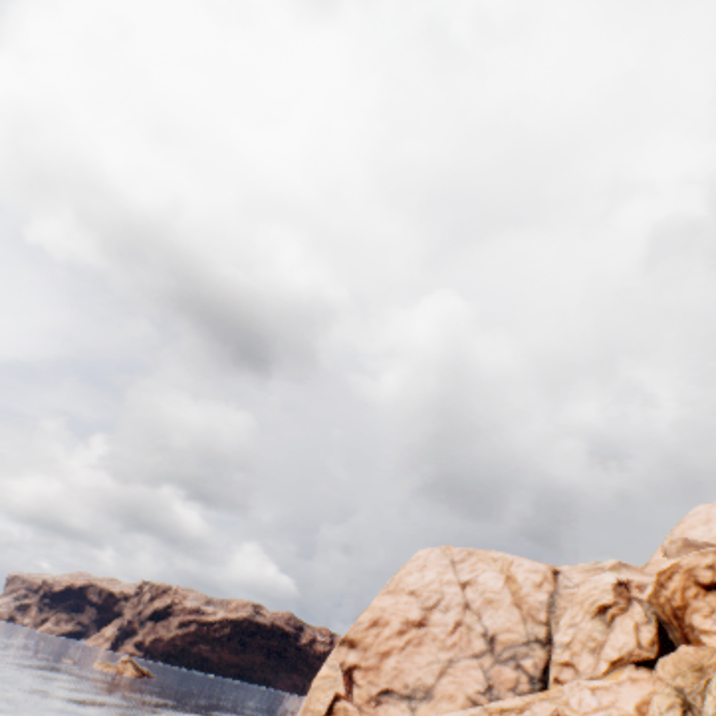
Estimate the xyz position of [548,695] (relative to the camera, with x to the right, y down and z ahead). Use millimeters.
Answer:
(17705, 31886, 56443)

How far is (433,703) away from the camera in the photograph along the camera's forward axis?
7331 centimetres

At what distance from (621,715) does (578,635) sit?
13914mm

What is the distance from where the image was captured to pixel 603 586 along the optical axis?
67.9m

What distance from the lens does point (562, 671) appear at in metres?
62.3

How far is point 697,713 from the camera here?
40.7 meters

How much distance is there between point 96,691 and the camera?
57.0 meters

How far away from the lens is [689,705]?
135ft

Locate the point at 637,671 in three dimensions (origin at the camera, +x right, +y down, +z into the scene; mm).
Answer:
(26257, 29970, 57578)

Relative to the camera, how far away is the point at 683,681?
43687 mm

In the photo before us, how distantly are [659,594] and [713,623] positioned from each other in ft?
22.1

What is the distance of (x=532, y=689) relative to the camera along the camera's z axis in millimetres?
71757

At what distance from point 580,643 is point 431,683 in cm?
2117

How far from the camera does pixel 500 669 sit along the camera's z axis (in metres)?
74.9

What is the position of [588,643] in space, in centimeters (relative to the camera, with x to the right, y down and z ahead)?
(2378, 3015, 6360)

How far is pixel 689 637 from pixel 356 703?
39739 millimetres
